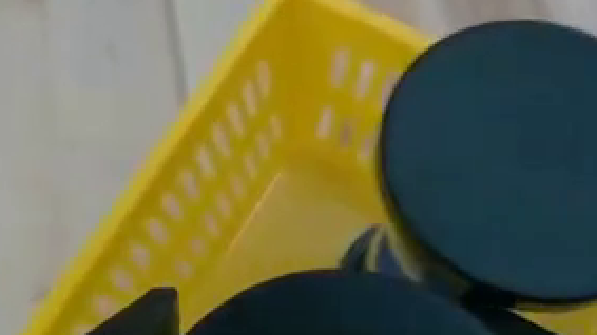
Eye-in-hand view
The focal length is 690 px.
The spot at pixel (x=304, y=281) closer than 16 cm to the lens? Yes
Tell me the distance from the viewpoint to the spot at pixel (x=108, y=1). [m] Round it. I'd say 0.24 m.
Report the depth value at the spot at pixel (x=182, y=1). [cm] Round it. Around 24 cm.
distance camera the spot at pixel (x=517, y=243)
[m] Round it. Maybe 0.10 m.
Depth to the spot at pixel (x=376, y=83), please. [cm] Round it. The depth is 18 cm.
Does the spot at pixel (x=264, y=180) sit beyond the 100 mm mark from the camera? Yes
